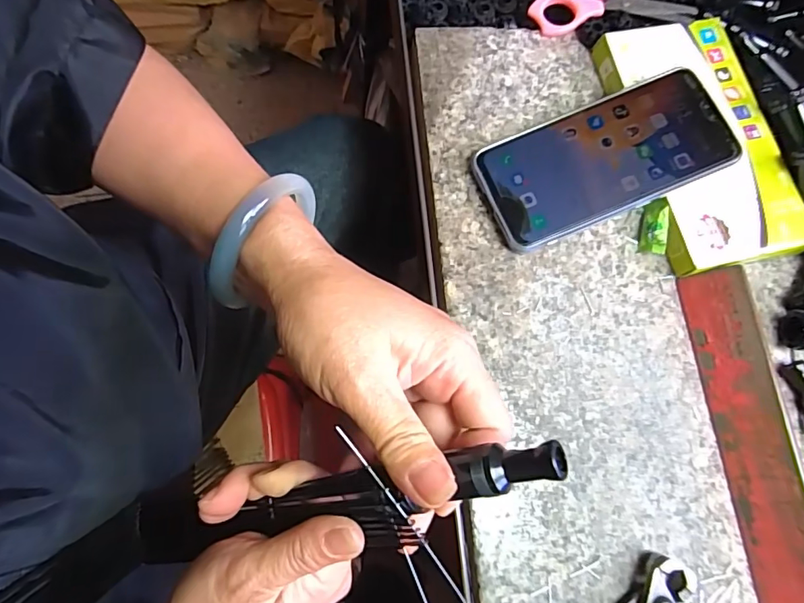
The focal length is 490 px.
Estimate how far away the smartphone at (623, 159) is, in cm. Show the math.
Edges: (490, 206), (720, 111)
Real size parallel to the image plane: about 16.2 cm
Size in the image = sqrt((720 - 490)^2 + (206 - 111)^2) = 249 px
Depth = focal length * real size / size in the image = 490 * 16.2 / 249 = 31.9 cm
